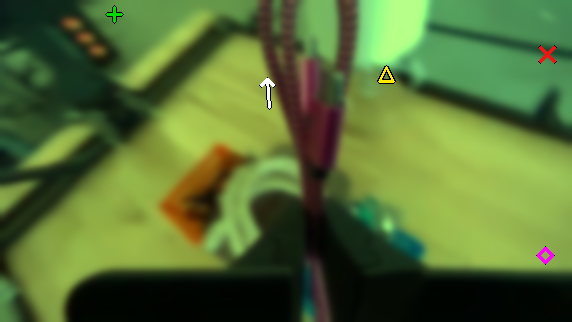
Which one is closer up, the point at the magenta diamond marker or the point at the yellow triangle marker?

point at the magenta diamond marker

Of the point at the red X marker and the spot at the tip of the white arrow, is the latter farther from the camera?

No

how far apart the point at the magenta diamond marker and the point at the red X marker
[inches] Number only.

65.2

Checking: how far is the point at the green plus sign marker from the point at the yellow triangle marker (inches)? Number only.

126.2

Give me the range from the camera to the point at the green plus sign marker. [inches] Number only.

111.2

